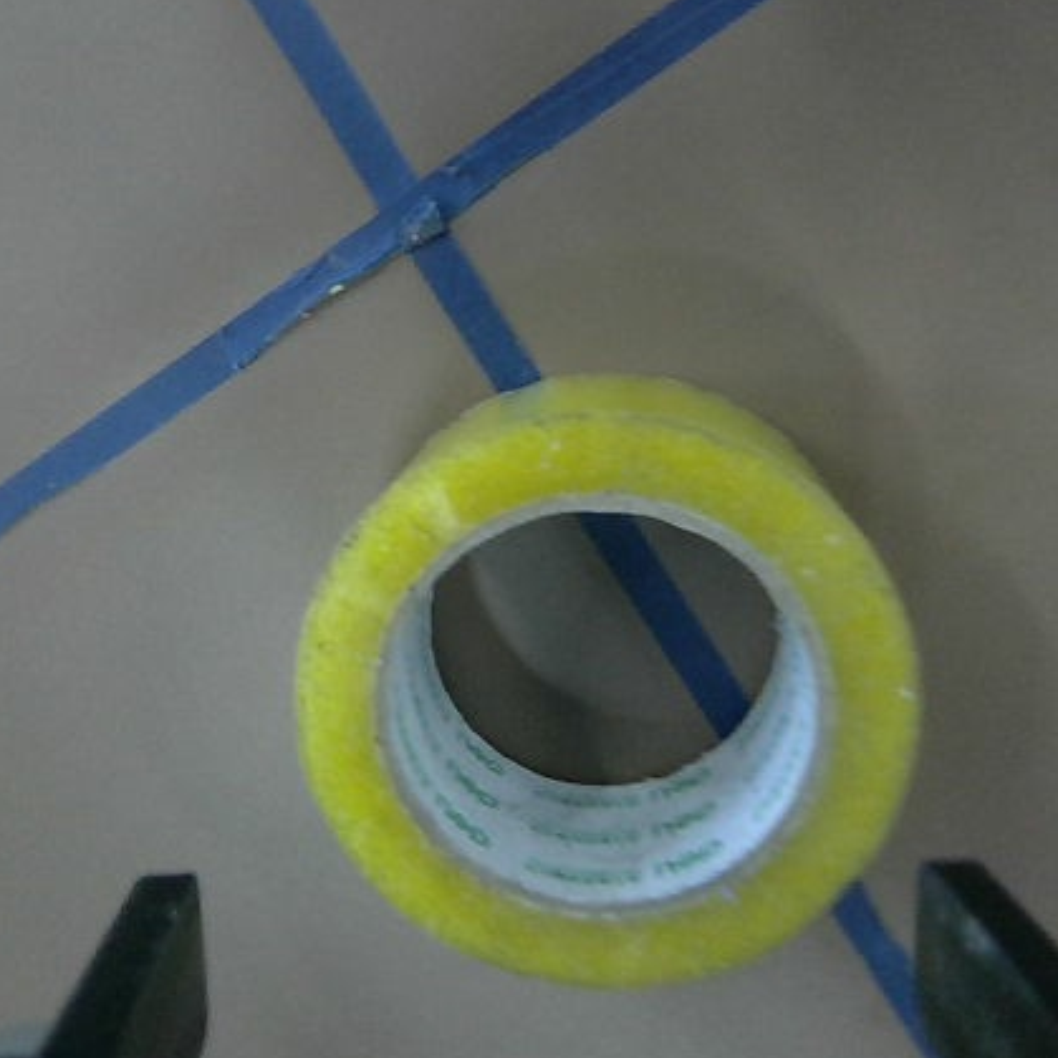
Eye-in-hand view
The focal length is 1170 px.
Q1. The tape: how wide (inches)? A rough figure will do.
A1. 4

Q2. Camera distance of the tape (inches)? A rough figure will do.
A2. 9

